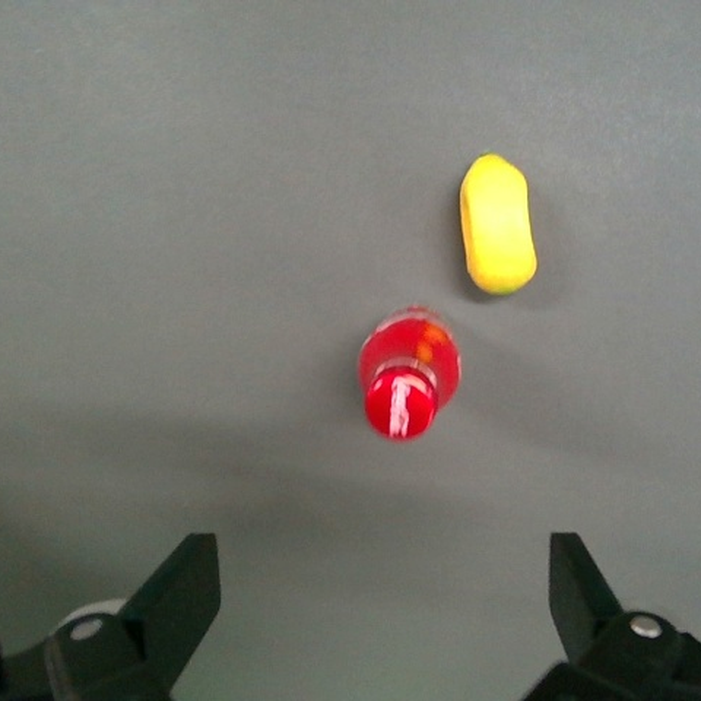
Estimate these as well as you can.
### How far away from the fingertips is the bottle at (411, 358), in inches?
Around 3 in.

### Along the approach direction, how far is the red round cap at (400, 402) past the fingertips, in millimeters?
Around 54 mm.

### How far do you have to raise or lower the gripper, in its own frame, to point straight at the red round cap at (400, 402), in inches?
Up by 1 in.

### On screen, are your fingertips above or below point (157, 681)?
Above.

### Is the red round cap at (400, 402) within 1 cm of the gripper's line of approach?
No.

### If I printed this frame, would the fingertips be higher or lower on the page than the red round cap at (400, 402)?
Lower.

